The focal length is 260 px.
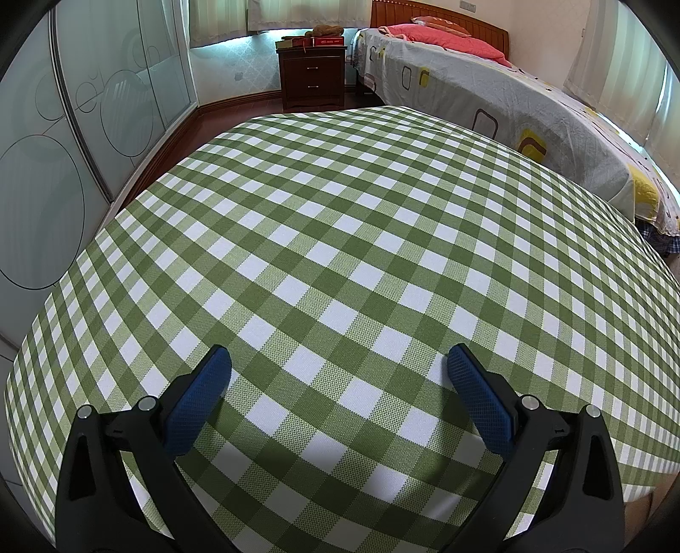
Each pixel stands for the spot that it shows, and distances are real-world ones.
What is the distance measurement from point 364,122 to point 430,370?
0.269 meters

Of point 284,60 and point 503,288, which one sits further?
point 284,60

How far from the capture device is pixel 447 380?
0.105 meters

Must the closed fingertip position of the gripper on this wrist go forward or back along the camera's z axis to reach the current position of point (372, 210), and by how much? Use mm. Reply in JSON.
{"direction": "forward", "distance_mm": 39}

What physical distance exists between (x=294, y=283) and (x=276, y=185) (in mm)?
92

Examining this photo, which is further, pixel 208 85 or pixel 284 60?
pixel 208 85

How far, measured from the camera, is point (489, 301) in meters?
0.129

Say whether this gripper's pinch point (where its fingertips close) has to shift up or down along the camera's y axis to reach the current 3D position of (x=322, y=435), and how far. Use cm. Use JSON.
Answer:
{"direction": "down", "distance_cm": 3.1}

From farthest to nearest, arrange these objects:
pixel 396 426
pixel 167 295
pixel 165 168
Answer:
1. pixel 165 168
2. pixel 167 295
3. pixel 396 426

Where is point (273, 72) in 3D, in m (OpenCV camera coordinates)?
(-0.534, -1.618, 1.582)

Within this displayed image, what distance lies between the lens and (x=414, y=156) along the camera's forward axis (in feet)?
0.714

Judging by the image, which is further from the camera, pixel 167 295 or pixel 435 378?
pixel 167 295

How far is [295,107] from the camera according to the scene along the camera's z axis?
157.4 cm

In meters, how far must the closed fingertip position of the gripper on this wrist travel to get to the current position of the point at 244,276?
0.063

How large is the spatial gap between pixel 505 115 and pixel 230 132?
0.592 metres

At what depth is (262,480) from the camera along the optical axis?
79mm

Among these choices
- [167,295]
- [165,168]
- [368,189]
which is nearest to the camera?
[167,295]

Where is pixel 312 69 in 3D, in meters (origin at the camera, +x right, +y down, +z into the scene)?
(-0.190, -1.383, 1.363)

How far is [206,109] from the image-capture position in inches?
65.22

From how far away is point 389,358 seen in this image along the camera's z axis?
0.369 feet

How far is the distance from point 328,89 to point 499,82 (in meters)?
1.443

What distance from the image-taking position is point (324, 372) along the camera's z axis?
109mm

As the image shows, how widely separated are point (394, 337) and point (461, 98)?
785 millimetres

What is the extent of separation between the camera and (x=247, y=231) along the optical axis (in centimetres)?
15.9

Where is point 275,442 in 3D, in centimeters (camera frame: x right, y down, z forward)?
(-2.7, 6.9, 8.9)

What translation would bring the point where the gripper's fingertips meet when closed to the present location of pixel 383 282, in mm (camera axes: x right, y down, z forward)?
(23, -31, 6)

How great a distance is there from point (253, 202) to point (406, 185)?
0.378 feet
